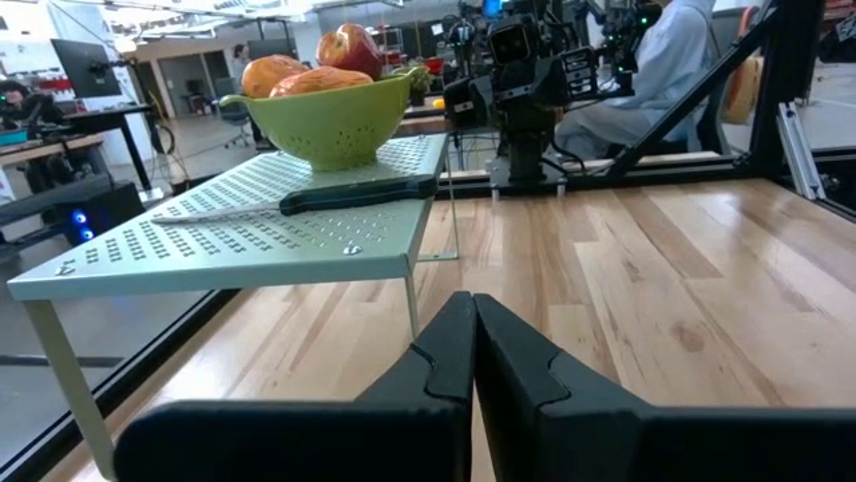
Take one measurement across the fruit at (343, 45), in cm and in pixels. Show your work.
Physical span ≈ 5.9 cm
Opposite edges: (322, 40), (380, 56)
Span in the image = √((380 - 322)² + (56 - 40)²) = 60 px
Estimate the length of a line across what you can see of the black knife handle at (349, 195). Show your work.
Physical span ≈ 10.4 cm
Opposite edges: (279, 204), (436, 185)
Span in the image = √((436 - 279)² + (204 - 185)²) = 158 px
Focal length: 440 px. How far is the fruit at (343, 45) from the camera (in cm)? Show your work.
Distance from the camera = focal length × physical span / span in the image = 440 × 5.9 / 60 = 43.3 cm
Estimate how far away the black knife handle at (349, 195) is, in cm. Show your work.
Distance from the camera = focal length × physical span / span in the image = 440 × 10.4 / 158 = 29.0 cm
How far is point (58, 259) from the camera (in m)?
0.265
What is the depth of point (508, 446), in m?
0.074
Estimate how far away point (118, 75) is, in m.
3.477
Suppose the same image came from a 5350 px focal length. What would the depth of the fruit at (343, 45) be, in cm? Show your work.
Distance from the camera = focal length × physical span / span in the image = 5350 × 5.9 / 60 = 526.1 cm
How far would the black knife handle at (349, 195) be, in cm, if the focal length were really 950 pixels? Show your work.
Distance from the camera = focal length × physical span / span in the image = 950 × 10.4 / 158 = 62.5 cm
